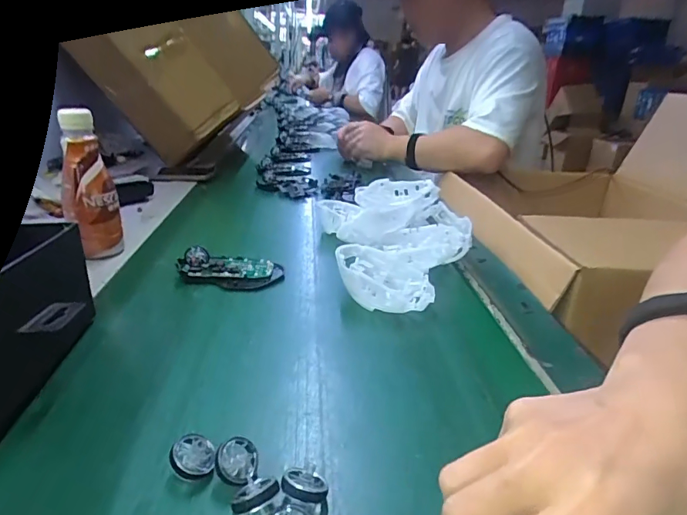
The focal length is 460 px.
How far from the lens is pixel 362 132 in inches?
41.33

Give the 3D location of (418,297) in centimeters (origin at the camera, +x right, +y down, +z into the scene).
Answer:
(7.6, 4.1, 46.4)

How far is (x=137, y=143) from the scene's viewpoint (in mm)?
1355

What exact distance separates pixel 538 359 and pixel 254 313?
0.858 feet

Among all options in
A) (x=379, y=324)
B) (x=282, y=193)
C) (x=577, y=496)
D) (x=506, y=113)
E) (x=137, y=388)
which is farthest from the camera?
(x=506, y=113)

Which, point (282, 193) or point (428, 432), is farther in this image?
point (282, 193)

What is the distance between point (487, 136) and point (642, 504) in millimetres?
847

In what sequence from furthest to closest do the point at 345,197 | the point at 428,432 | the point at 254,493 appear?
the point at 345,197
the point at 428,432
the point at 254,493

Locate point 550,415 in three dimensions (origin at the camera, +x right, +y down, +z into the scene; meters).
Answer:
(0.094, 0.072, 0.209)

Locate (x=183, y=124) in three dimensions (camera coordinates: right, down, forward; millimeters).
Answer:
(-372, -310, 1072)

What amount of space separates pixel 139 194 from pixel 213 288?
433 mm

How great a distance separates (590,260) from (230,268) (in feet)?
1.779

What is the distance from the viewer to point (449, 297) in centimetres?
50.7

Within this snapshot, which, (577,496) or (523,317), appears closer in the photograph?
(577,496)

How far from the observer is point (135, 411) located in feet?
1.088

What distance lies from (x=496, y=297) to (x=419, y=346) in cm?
12.7

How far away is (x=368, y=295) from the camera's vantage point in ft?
1.528

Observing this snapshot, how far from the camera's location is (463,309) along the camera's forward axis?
48.4 cm

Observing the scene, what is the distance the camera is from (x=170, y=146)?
44.43 inches

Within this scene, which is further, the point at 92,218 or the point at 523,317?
the point at 92,218

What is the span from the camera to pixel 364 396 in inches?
13.59

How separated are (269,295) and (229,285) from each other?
0.050 m

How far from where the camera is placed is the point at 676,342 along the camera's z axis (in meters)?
0.240
